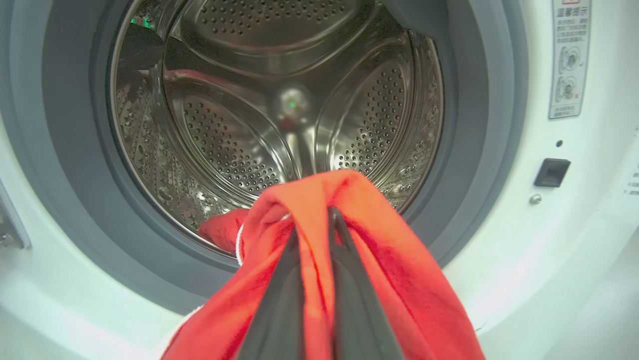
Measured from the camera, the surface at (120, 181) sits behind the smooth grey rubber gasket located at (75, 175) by 4.5 cm.
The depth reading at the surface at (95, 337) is 20.7 cm.
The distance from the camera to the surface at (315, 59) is 45.5 cm.
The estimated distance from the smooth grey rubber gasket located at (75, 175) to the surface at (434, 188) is 27.1 cm.
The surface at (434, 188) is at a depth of 20.5 cm.
